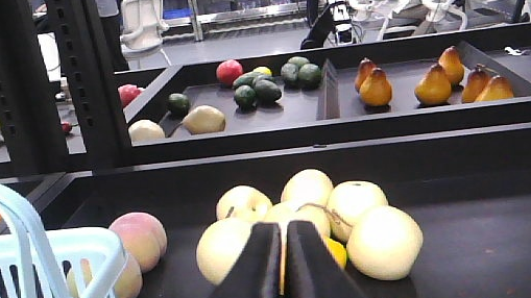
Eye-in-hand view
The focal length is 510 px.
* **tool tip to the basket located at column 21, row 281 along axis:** 170 millimetres
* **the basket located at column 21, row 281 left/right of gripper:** Left
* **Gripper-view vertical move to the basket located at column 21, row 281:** Down
